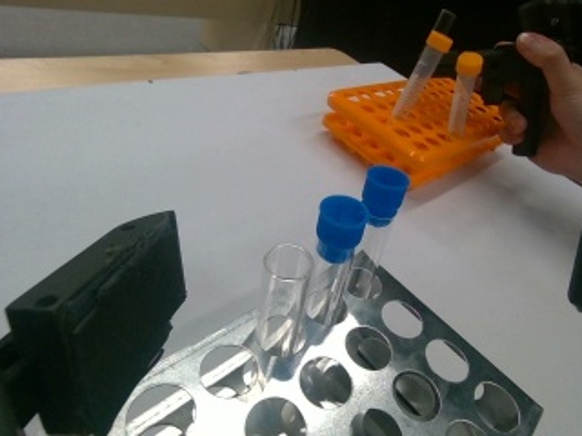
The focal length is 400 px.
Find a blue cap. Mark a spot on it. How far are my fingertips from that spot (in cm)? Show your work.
Where the fingertips would meet: pixel (369, 225), depth ≈ 11.2 cm
Blue cap: pixel (344, 213), depth ≈ 12.9 cm
Forward = object depth - fingertip depth = 12.9 - 11.2 = 1.7 cm
Right of the fingertips ≈ -0.6 cm
Down from the fingertips ≈ -0.4 cm
Total distance = √(forward² + right² + down²) = √(1.7² + (-0.6)² + (-0.4)²) = 1.8 cm
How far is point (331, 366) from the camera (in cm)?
14.1
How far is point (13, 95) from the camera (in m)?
0.32
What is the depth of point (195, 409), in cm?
11.7
